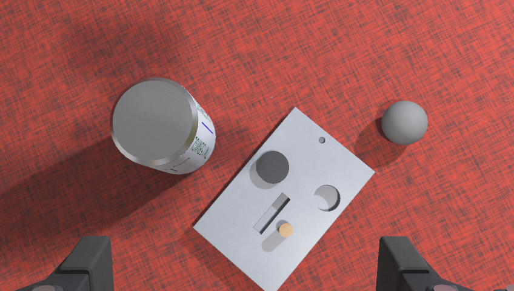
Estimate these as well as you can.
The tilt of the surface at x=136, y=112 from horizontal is 0 degrees.
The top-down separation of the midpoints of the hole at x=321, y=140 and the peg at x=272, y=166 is 0.05 m.
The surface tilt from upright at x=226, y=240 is 90 degrees.
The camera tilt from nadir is 8 degrees.
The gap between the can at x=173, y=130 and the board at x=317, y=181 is 0.03 m.
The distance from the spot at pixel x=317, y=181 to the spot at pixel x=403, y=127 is 0.09 m.
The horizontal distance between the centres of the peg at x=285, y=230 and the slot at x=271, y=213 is 0.02 m.
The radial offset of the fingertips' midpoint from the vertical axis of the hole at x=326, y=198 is 0.06 m.
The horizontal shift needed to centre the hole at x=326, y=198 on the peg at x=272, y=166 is 0.06 m.
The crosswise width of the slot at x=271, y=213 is 0.01 m.
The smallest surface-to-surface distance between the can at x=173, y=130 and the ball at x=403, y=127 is 0.16 m.
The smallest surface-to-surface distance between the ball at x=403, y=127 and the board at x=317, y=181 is 0.03 m.
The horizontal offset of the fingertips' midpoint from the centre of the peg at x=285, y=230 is 0.01 m.
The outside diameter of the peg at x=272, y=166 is 0.03 m.
